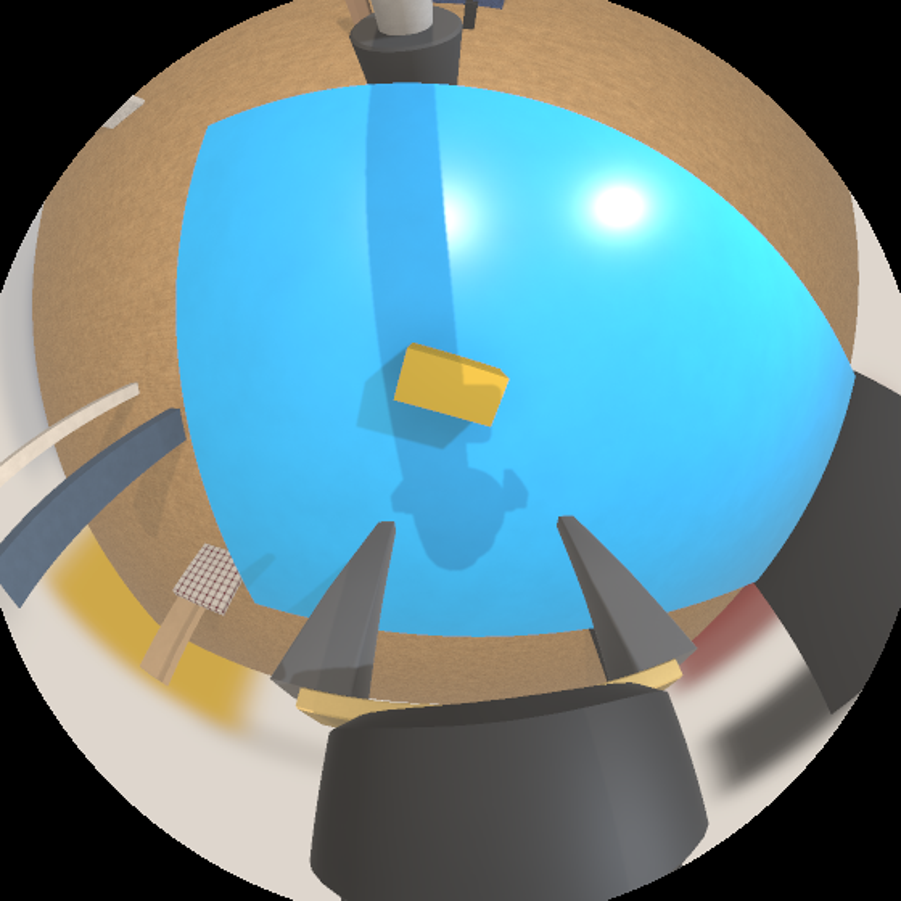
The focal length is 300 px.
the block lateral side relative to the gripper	left
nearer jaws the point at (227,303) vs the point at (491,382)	point at (491,382)
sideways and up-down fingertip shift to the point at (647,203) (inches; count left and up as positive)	-6, 8
